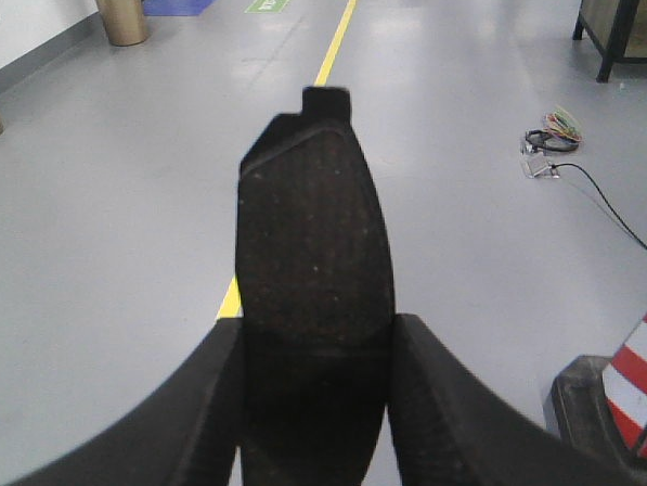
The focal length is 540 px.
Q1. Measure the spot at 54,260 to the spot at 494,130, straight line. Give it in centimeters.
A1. 182.0 centimeters

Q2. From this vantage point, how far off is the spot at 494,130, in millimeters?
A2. 2348 millimeters

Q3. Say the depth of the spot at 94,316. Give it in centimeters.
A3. 155.1 centimeters

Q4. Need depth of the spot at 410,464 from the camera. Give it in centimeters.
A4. 10.3 centimeters

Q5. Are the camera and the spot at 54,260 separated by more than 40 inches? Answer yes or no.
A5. Yes

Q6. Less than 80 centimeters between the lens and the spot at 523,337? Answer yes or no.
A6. No

